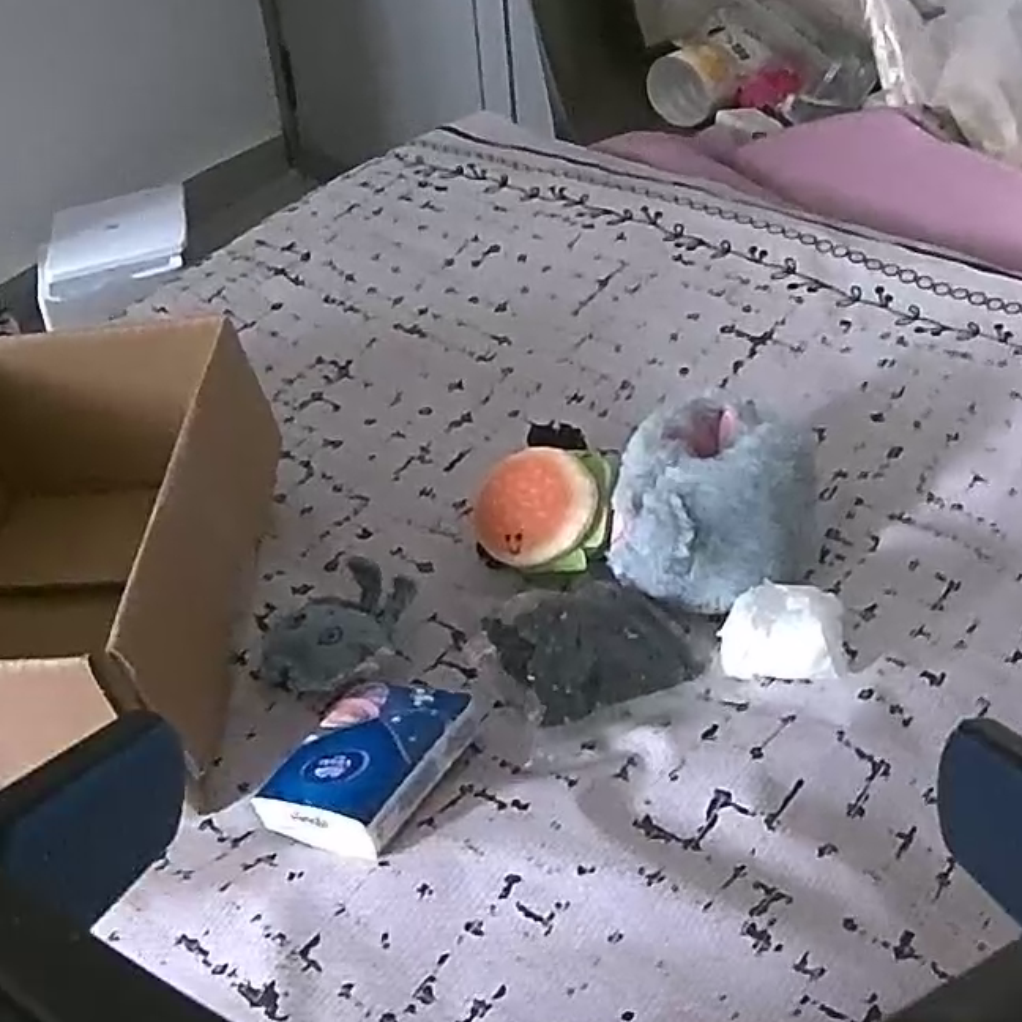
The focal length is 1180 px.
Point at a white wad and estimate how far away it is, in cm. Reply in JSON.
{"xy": [781, 633], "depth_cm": 41.8}
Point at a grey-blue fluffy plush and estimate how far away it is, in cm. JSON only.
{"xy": [715, 496], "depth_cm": 44.8}
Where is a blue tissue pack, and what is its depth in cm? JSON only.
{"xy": [368, 767], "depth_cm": 38.8}
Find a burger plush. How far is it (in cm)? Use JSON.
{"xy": [533, 507], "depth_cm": 46.9}
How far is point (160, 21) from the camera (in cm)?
160.7
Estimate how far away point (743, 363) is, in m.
0.603
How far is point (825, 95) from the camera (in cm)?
84.5
